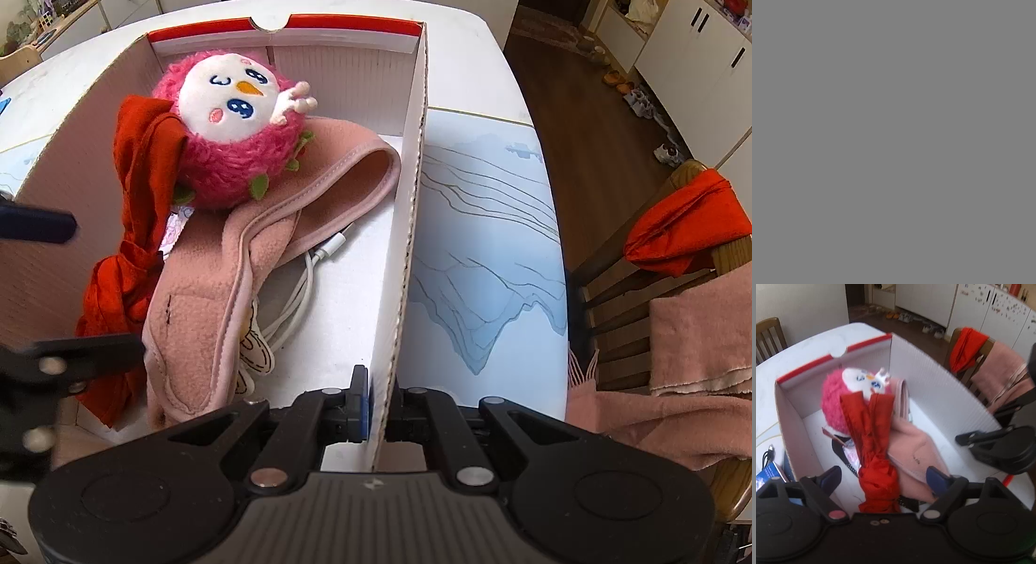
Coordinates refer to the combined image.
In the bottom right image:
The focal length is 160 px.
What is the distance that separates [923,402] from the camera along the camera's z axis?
28.6 cm

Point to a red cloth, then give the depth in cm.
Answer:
[873, 434], 16.8 cm

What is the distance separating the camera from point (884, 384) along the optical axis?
0.208m

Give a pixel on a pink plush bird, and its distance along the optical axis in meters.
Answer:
[833, 397], 0.175 meters

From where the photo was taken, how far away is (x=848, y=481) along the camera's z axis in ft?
0.725

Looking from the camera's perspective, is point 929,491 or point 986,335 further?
point 986,335

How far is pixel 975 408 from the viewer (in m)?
0.195

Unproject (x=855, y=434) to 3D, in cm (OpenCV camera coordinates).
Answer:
(-4.4, 1.2, 16.7)

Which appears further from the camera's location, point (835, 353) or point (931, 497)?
point (835, 353)

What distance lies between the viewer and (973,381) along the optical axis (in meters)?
0.584

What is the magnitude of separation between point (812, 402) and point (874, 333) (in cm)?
32.5

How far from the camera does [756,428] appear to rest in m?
0.250

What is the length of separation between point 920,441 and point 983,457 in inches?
3.02

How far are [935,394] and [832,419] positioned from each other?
0.532 ft

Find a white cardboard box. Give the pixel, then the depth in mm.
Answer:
(931,374), 236 mm

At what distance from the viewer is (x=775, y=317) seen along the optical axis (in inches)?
25.38

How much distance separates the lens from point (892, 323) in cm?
200.8

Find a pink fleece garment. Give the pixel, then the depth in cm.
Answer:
(914, 447), 18.7 cm

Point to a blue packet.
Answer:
[765,477]

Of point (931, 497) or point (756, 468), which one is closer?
point (931, 497)

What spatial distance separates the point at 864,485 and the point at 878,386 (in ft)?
0.395

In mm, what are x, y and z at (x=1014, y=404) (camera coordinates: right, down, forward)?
(150, -26, 161)
